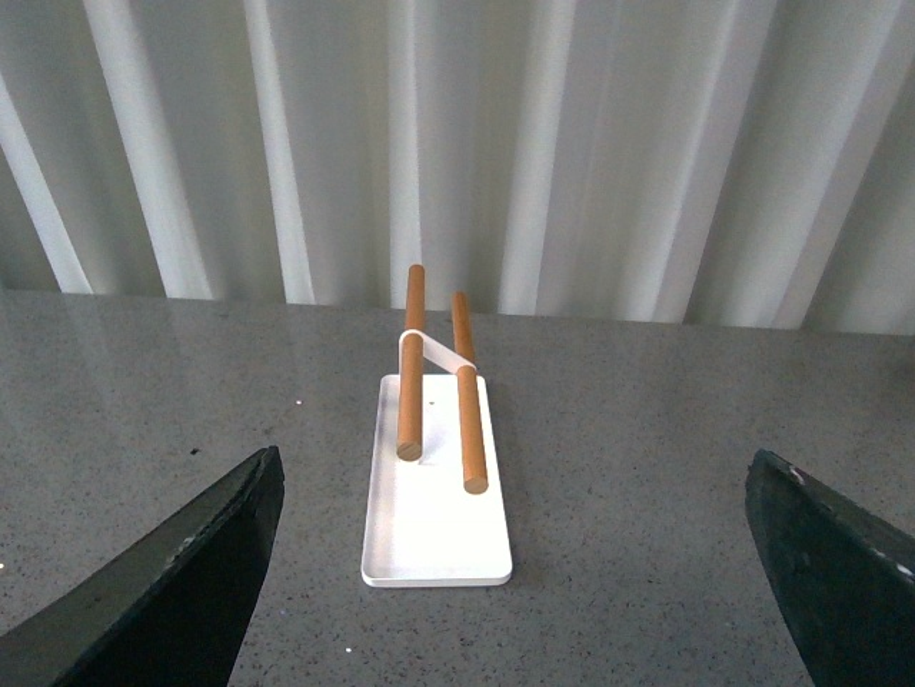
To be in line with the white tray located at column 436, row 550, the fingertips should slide 2.4 centimetres left.
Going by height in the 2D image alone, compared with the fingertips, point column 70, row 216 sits higher.
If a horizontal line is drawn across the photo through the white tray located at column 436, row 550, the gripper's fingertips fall above it.
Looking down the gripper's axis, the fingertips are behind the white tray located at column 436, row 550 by 20.8 centimetres.
